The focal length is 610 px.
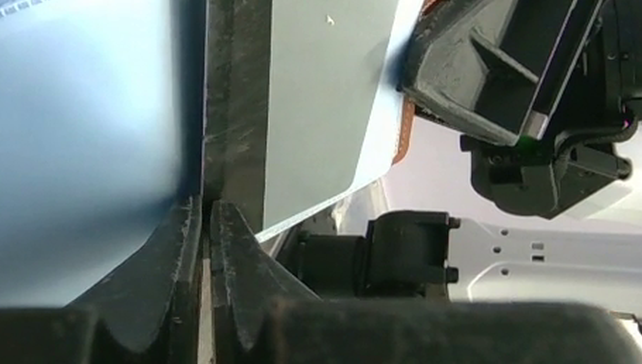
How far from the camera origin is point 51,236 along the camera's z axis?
11.1cm

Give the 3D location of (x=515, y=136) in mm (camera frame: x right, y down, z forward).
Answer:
(65, -16, 220)

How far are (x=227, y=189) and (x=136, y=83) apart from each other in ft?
0.131

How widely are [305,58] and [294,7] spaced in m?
0.014

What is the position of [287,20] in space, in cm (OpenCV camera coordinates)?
(-0.7, -3.4, 12.5)

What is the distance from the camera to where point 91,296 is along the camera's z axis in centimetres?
8.1

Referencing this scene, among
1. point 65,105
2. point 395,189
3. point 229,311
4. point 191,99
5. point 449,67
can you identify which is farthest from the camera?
point 395,189

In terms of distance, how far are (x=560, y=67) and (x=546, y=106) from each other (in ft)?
0.050

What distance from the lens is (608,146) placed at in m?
0.352

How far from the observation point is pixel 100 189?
0.114 meters

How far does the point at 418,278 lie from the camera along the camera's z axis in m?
0.530

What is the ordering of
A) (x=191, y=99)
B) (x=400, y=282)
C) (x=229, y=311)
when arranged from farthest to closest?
(x=400, y=282), (x=191, y=99), (x=229, y=311)

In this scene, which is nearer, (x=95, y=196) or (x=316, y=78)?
(x=95, y=196)

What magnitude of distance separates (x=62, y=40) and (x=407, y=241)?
473 millimetres

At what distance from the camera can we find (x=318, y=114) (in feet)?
0.494

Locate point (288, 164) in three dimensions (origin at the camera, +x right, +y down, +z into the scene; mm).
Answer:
(-9, -4, 152)

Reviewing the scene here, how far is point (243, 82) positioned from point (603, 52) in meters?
0.222

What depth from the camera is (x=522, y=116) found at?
0.219 m

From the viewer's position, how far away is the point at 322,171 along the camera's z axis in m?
0.165

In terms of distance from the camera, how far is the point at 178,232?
0.111 m

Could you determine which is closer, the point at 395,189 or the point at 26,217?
the point at 26,217

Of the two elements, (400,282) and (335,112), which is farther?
(400,282)
